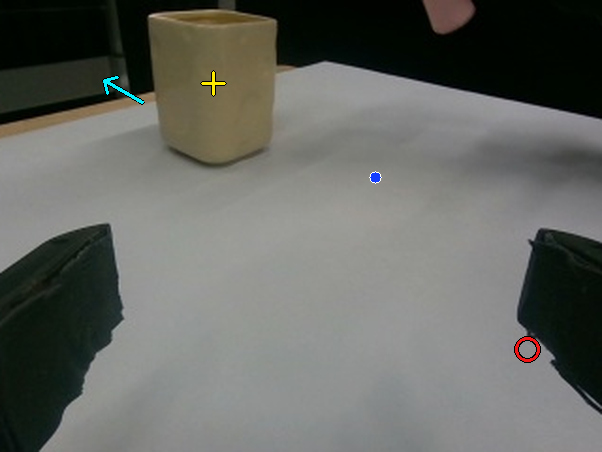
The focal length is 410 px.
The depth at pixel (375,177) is 35cm.
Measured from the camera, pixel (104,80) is 171cm away.
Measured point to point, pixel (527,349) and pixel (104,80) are 192cm apart.
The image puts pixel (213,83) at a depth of 30cm.
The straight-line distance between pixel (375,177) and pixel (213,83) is 15cm.
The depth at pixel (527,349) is 20cm.
